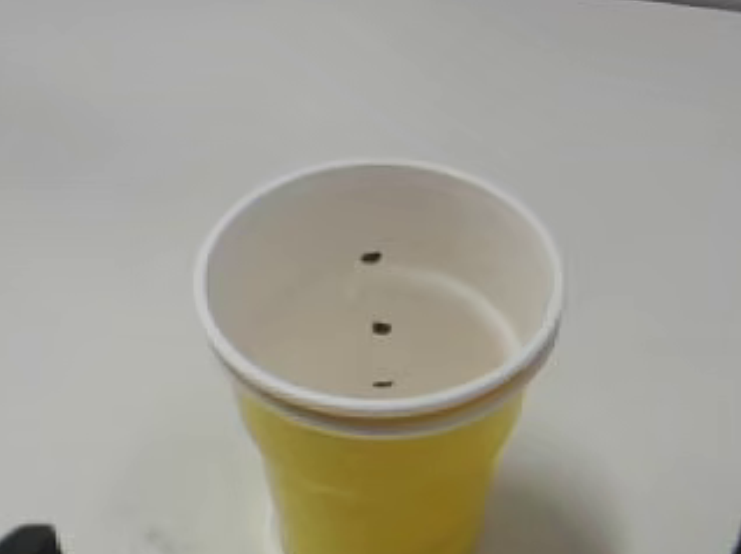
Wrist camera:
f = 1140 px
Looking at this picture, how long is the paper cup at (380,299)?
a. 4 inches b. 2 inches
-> a. 4 inches
